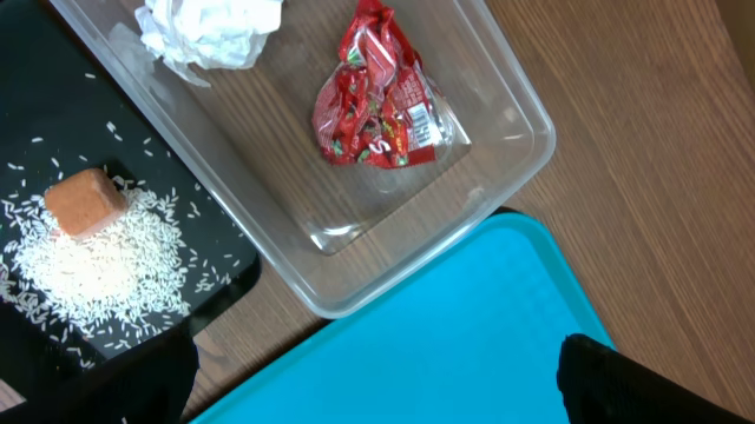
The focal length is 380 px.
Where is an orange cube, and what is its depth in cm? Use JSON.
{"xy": [86, 201], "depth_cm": 26.2}
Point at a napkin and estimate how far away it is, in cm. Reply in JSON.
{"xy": [212, 27], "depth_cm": 21.5}
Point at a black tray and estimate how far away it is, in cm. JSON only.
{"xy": [71, 95], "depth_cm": 27.2}
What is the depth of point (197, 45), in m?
0.221
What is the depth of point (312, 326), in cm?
32.7
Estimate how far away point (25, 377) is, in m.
0.272
